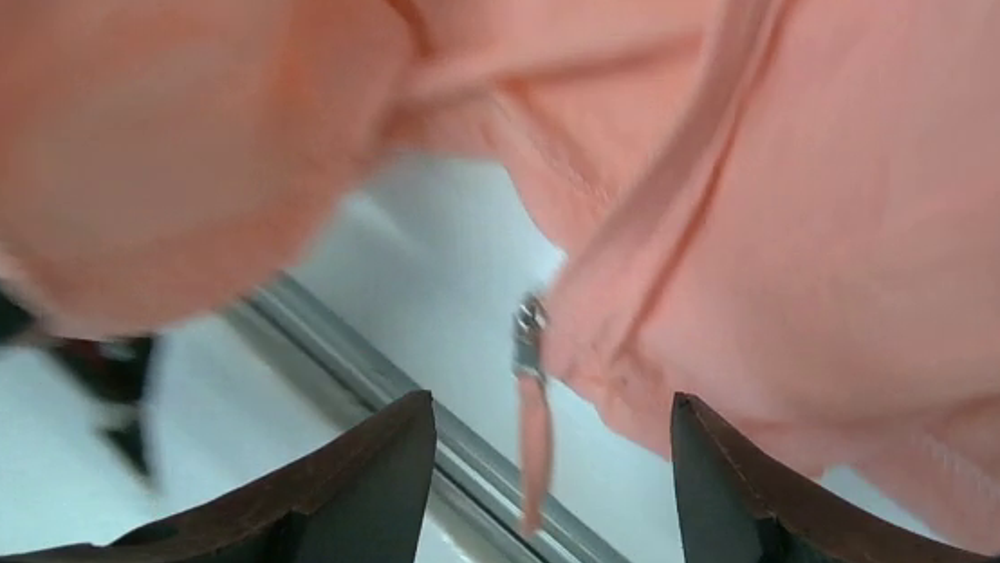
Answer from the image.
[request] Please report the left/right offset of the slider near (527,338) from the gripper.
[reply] Close to 1cm left.
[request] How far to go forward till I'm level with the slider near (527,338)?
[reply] I'd say 7cm.
